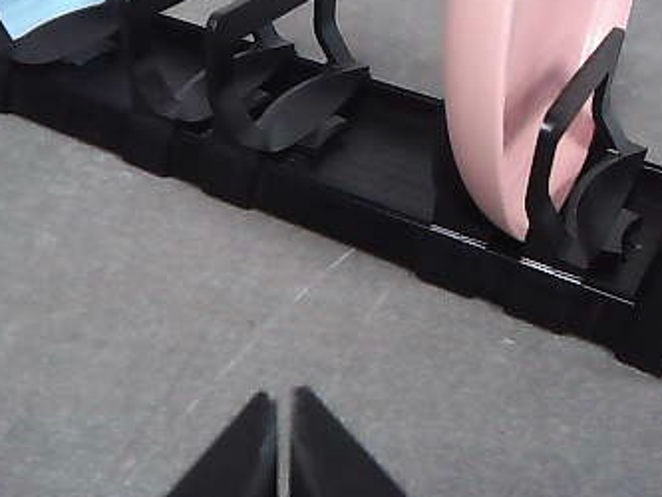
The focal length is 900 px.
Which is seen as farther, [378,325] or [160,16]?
[160,16]

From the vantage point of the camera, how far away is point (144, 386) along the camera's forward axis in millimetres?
291

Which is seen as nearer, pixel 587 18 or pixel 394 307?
pixel 394 307

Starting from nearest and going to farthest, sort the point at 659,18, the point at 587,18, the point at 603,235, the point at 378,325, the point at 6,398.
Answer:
the point at 6,398 → the point at 378,325 → the point at 603,235 → the point at 587,18 → the point at 659,18

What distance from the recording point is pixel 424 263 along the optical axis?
1.146ft

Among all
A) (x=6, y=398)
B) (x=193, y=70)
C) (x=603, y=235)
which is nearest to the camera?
(x=6, y=398)

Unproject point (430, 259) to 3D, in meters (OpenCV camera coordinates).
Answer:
(0.038, 0.004, 0.348)

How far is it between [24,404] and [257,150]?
5.78 inches

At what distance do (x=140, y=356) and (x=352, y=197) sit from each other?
0.107 meters

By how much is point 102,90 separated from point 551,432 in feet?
0.882

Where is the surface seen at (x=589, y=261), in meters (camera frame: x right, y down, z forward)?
(0.095, 0.005, 0.338)

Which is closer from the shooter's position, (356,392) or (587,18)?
(356,392)

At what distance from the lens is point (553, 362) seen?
0.321 metres

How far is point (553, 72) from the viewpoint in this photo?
398 mm

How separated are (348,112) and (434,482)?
0.712 feet

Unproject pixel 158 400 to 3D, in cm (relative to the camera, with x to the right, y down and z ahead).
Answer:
(-5.5, 4.9, 28.7)

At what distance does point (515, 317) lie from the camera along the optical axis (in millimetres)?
339

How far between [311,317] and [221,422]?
0.061m

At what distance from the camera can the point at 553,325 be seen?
0.333 m

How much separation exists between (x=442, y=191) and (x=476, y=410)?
87mm

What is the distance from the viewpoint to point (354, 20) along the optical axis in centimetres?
56.5

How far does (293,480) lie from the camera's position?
0.346 ft

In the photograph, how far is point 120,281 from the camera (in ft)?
1.090
